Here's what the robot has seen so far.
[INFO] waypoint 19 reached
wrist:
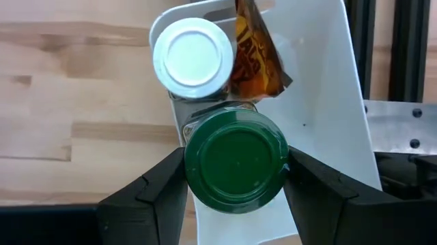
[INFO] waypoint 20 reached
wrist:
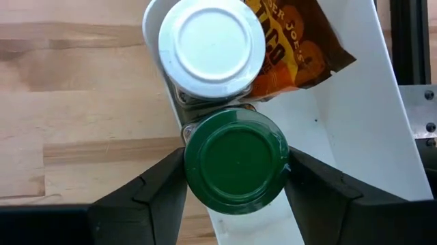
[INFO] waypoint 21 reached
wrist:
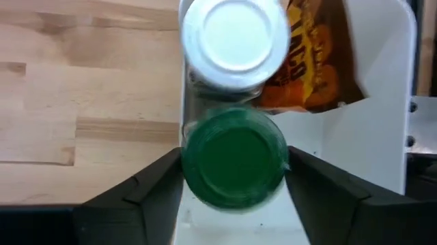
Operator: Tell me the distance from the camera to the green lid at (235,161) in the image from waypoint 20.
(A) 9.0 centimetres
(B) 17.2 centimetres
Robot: (A) 9.0 centimetres
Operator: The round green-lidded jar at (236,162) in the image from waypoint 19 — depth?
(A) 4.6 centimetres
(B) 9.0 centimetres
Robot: (B) 9.0 centimetres
